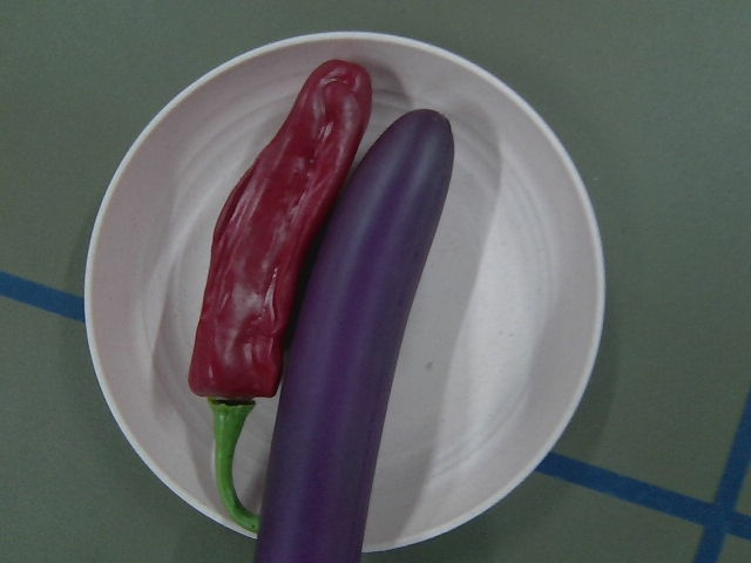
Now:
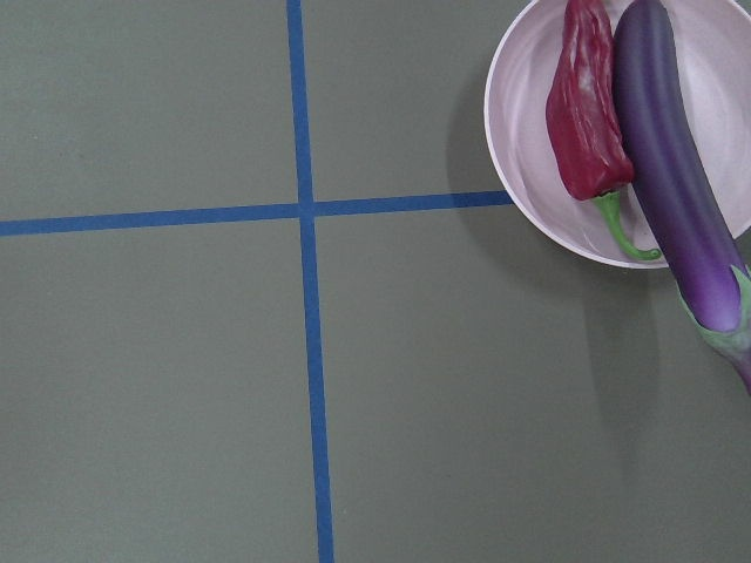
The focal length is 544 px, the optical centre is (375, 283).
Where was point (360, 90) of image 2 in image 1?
[2, 90]
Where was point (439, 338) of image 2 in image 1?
out of view
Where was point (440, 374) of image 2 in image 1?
out of view
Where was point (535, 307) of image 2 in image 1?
[115, 507]
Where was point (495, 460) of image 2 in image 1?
out of view
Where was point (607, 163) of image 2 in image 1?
[222, 360]
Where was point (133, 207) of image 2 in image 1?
out of view
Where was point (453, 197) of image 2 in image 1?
[66, 298]
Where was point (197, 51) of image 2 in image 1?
out of view
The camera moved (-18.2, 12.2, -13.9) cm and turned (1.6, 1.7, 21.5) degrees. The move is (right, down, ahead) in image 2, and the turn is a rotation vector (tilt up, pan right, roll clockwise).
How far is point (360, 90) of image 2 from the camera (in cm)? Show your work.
Same point in image 1: (2, 90)
Lens distortion: small
Corrected for the turn = (2, 90) rotated by (-1.6, -1.7, -21.5) degrees = (-63, 257)
Parallax in x = -63 - 360 = -423 px
Pixels from centre = -63 - 375 = -438 px
Depth = (focal length * move right - pixels from centre * move ahead) / parallax = (544 * (-18.2) - (-438) * (-13.9)) / (-423) = (-9900.8 - 6088.2) / (-423) = -15989 / (-423) = 37.8 cm
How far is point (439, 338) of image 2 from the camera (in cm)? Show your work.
Same point in image 1: out of view, so can't triangulate
Estimated depth ~ 36.6 cm
